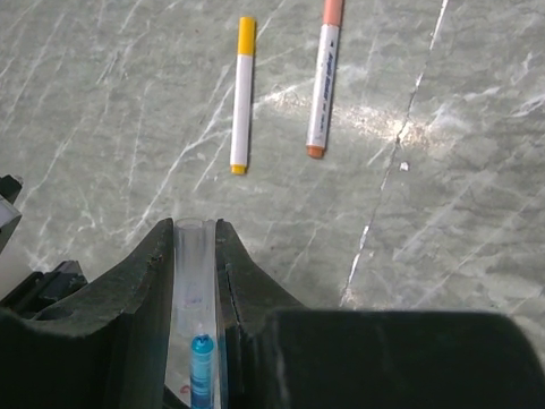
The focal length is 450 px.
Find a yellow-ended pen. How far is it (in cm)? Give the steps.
Pixel: (245, 47)
Edge pixels: (238, 174), (247, 18)
Size in pixels = sqrt((247 - 238)^2 + (174 - 18)^2) = 156 px
Actual size ≈ 12.2 cm
Distance from the camera = focal length * actual size / size in pixels = 450 * 12.2 / 156 = 35.2 cm
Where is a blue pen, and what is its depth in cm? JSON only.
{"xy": [203, 344], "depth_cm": 15.9}
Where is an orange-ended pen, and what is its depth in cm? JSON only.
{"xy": [318, 126], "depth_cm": 30.9}
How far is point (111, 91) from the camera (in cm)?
43.3
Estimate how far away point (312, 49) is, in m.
0.325
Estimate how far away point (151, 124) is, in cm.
40.3
